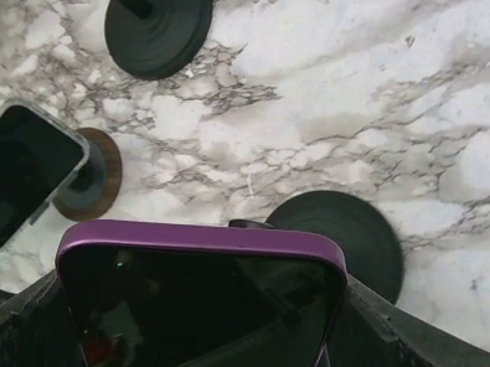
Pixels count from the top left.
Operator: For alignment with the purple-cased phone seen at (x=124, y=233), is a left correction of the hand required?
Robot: yes
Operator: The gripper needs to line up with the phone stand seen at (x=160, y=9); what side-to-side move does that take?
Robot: Relative to the jaws, the side-to-side position of the phone stand seen at (x=160, y=9) is 4.6 cm to the left.
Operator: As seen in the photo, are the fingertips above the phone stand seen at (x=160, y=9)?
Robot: No.
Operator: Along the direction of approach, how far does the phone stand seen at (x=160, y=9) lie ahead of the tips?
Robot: To be level with the phone stand seen at (x=160, y=9), the gripper must still advance 33.7 cm.
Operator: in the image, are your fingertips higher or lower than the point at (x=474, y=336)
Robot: In the image, the fingertips appear higher than the point at (x=474, y=336).
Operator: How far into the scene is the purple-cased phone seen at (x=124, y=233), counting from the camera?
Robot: Relative to the camera, the purple-cased phone seen at (x=124, y=233) sits at a depth of 11.1 cm.
